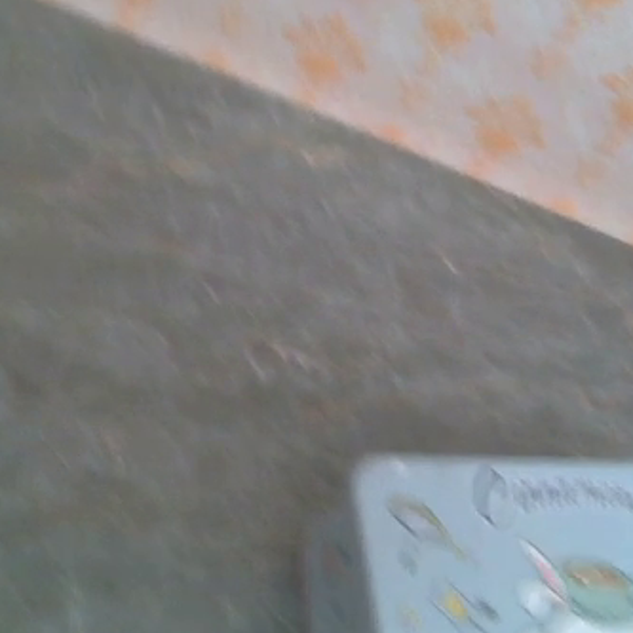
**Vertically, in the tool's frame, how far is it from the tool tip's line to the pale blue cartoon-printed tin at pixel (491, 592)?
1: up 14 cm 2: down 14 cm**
2

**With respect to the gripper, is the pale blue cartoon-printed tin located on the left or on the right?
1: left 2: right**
2

